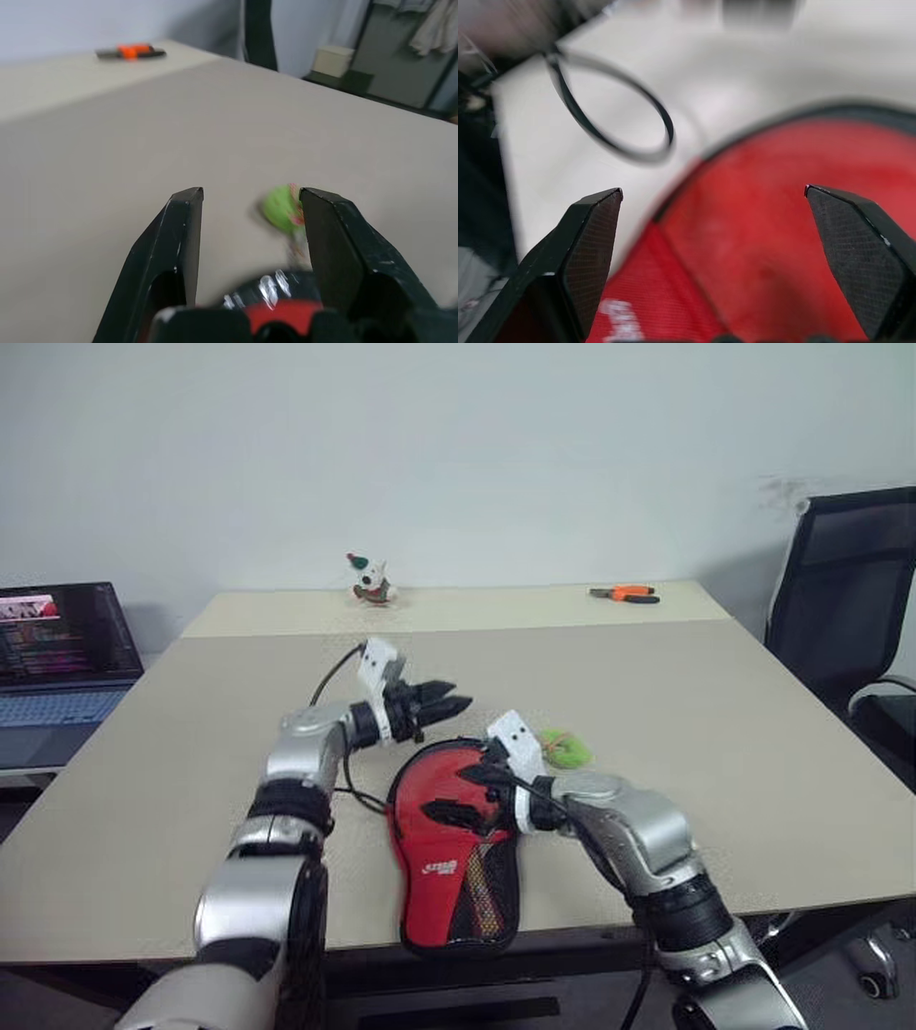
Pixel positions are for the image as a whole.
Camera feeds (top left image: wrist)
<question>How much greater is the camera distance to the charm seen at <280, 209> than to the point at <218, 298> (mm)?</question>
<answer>69 mm.</answer>
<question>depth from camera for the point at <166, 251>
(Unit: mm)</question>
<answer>64 mm.</answer>
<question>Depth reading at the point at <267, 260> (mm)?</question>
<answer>219 mm.</answer>
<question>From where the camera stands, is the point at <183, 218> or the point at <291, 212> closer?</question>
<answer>The point at <183, 218>.</answer>
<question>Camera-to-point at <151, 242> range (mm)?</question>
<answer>67 mm.</answer>
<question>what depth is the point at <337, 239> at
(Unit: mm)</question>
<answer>72 mm.</answer>
